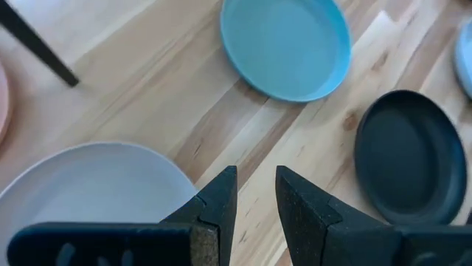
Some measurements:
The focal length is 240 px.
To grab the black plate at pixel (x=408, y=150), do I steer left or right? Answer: right
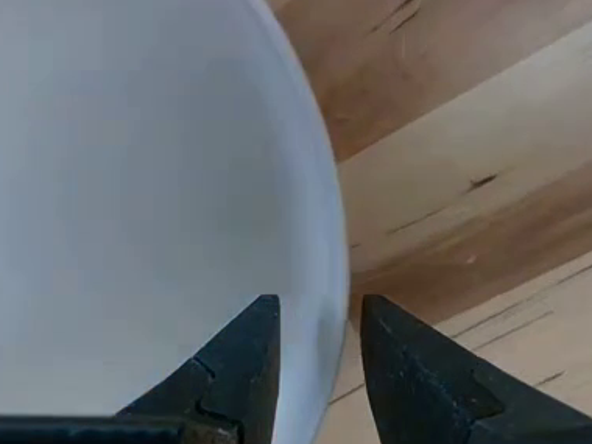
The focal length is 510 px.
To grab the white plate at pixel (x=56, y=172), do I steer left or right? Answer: left
